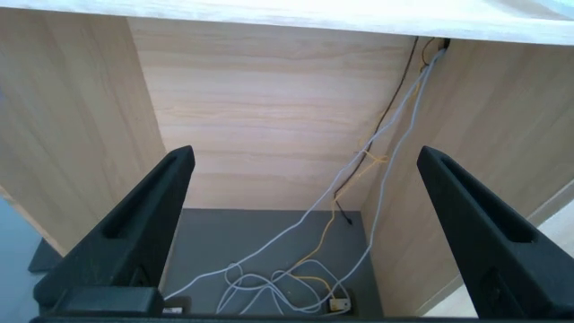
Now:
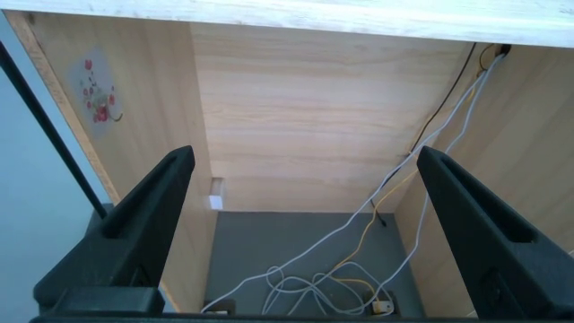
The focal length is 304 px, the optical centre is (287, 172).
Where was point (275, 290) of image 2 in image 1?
[232, 287]
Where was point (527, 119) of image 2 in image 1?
[461, 114]
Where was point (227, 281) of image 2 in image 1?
[185, 276]
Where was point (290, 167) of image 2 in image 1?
[248, 163]
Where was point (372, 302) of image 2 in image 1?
[329, 300]
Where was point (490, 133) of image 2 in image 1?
[433, 128]
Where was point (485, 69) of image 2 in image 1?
[427, 64]
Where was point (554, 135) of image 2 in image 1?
[482, 129]
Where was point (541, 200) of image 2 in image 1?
hidden
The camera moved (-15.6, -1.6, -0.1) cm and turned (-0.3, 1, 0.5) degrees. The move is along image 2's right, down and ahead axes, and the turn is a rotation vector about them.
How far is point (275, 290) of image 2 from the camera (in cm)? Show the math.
Same point in image 1: (232, 287)
Lens distortion: small
With the camera's turn undone = (232, 287) rotated by (0.3, -1, -0.5) degrees = (228, 286)
Disparity in x = 228 − 275 = -47 px
Pixels from centre = 228 − 287 = -59 px
Depth = (focal length × move right − pixels from centre × move ahead) ÷ disparity = (304 × (-15.6) − (-59) × (-0.1)) ÷ (-47) = (-4742.4 − 5.9) ÷ (-47) = -4748.3 ÷ (-47) = 101.0 cm
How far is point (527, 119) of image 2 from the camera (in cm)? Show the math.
Same point in image 1: (461, 114)
Lens distortion: small
With the camera's turn undone = (461, 114) rotated by (0.3, -1, -0.5) degrees = (454, 111)
Disparity in x = 454 − 527 = -73 px
Pixels from centre = 454 − 287 = 167 px
Depth = (focal length × move right − pixels from centre × move ahead) ÷ disparity = (304 × (-15.6) − 167 × (-0.1)) ÷ (-73) = (-4742.4 − (-16.7)) ÷ (-73) = -4725.7 ÷ (-73) = 64.7 cm
